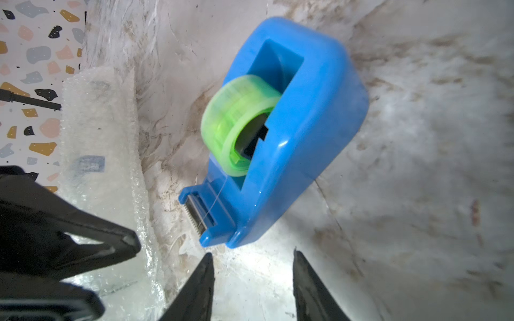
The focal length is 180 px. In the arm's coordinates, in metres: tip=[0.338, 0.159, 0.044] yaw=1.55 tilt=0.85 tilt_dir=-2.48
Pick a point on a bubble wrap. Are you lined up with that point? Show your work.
Bubble wrap: pixel (100, 178)
Where the gripper would land if it went straight down: (280, 247)
Error right in the image ≈ -0.207 m
Error up in the image ≈ 0.045 m
Image right, in the arm's axes = (cos(yaw), sin(yaw)) = (cos(1.55), sin(1.55)) = (0.021, 1.000)
Image up, in the arm's axes = (-sin(yaw), cos(yaw)) = (-1.000, 0.021)
Move = error right * image right + error up * image up = -0.207 * (0.021, 1.000) + 0.045 * (-1.000, 0.021) = (-0.049, -0.206) m
Target = tip + move = (0.338, 0.159) + (-0.049, -0.206) = (0.289, -0.047) m
Distance to move = sqrt((-0.049)^2 + (-0.206)^2) = 0.212 m
Lined up (within 0.02 m)? 0.212 >= 0.02, so no
